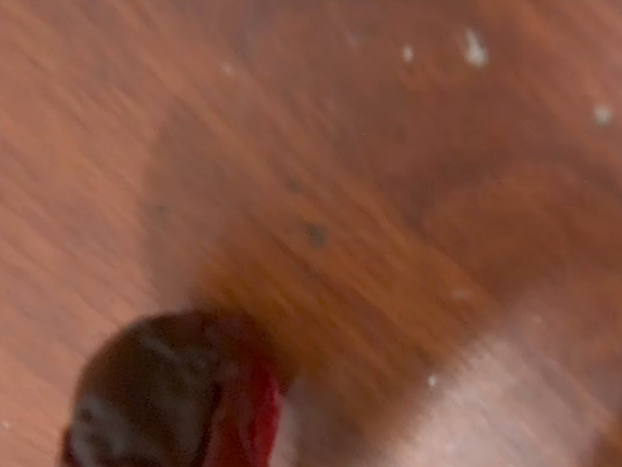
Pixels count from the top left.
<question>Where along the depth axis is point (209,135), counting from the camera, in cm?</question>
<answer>Depth: 7.1 cm.</answer>
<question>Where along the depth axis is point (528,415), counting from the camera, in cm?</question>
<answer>Depth: 7.2 cm.</answer>
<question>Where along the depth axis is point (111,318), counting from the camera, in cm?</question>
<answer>Depth: 9.2 cm.</answer>
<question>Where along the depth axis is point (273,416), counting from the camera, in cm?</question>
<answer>Depth: 8.0 cm.</answer>
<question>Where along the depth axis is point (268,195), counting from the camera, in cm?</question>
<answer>Depth: 7.2 cm.</answer>
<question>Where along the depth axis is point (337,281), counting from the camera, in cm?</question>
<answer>Depth: 7.4 cm.</answer>
